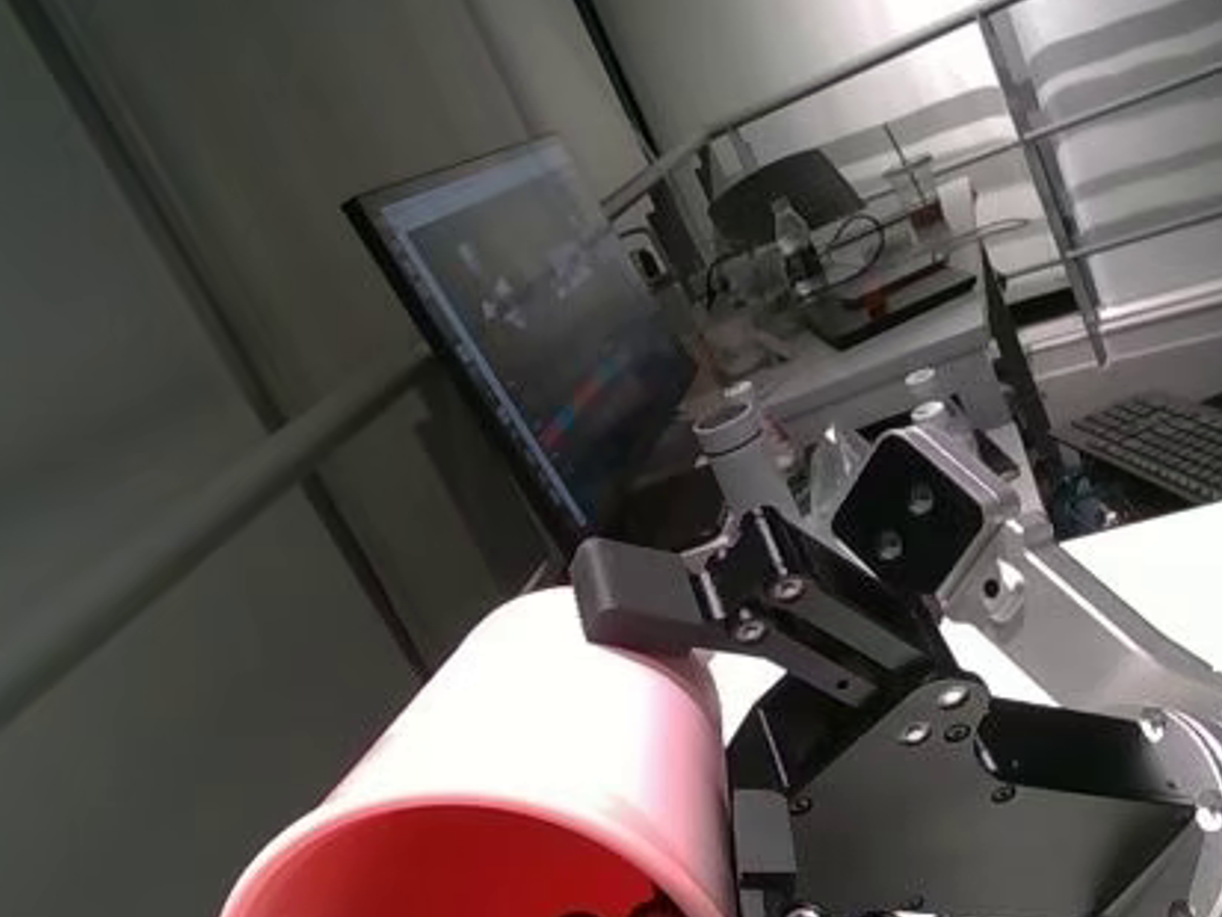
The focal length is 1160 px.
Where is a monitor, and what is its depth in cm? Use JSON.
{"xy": [537, 323], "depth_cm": 117.2}
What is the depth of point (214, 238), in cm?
140.7
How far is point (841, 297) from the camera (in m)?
1.831
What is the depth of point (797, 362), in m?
1.648
